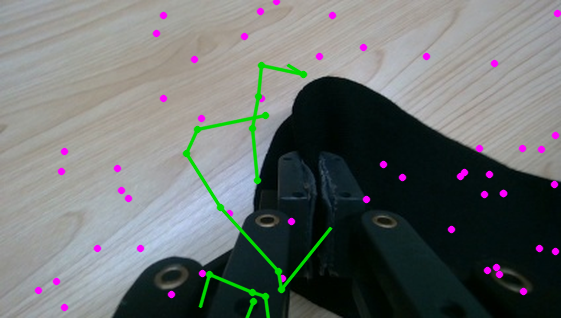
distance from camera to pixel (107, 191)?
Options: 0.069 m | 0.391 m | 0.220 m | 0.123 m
0.123 m
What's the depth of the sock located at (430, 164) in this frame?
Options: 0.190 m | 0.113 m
0.113 m
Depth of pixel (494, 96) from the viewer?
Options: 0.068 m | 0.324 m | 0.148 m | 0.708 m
0.148 m
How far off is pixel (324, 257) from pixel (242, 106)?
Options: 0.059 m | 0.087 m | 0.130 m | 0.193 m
0.087 m
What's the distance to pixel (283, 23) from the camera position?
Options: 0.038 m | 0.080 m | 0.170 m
0.170 m
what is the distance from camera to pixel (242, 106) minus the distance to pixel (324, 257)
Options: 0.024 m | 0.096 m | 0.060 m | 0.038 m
0.060 m
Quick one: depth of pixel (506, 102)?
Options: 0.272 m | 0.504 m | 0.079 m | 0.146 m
0.146 m
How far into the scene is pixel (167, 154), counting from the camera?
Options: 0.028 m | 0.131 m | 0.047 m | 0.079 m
0.131 m
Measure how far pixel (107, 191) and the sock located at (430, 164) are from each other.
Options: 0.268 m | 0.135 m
0.135 m
